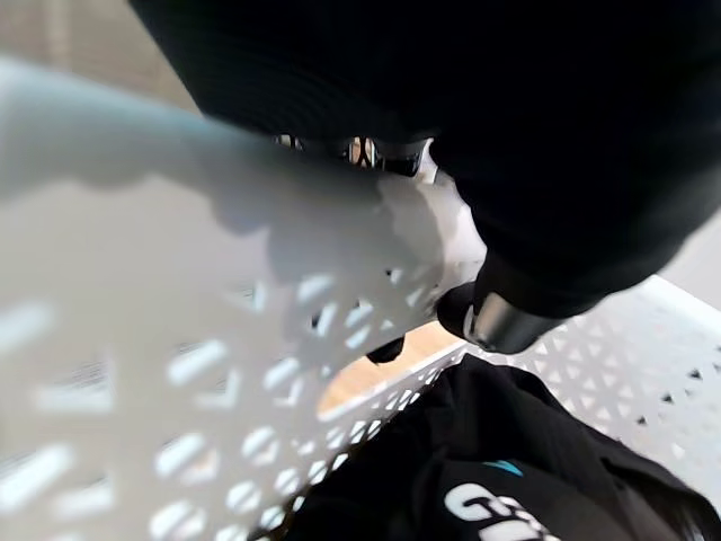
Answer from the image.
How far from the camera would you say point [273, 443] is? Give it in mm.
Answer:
81
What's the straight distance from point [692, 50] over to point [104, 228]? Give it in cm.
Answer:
6.5
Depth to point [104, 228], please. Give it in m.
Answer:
0.037
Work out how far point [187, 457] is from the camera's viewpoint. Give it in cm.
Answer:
6.2
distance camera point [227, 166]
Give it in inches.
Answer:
1.9
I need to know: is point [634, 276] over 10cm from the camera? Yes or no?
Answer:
no
